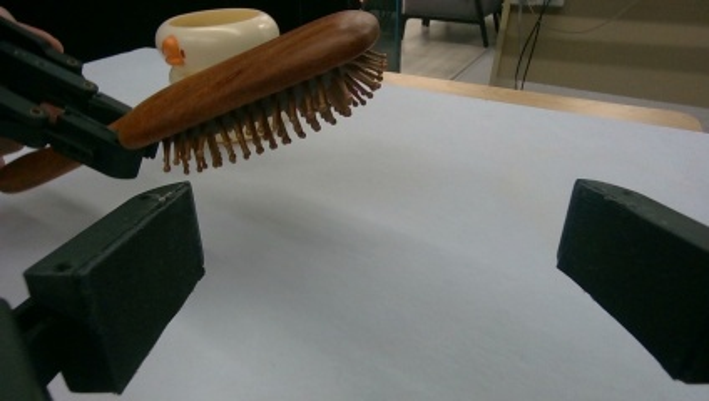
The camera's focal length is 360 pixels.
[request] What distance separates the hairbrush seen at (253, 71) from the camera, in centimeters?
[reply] Estimated at 15.0 cm.
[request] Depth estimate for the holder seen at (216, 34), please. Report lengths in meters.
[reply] Maybe 0.281 m.
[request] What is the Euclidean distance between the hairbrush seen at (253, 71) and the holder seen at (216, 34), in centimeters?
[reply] Just about 16.5 cm.
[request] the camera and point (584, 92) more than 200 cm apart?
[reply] nope
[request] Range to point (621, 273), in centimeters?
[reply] I'd say 7.6 cm.
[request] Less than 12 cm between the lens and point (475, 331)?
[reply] nope
